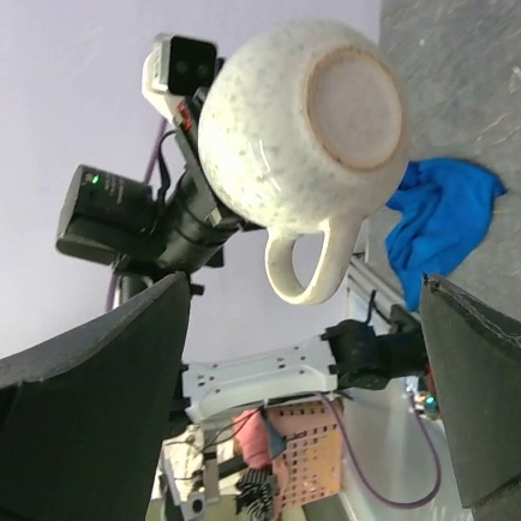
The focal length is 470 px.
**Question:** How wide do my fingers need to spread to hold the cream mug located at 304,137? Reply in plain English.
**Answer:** The cream mug located at 304,137 measures 0.089 m across.

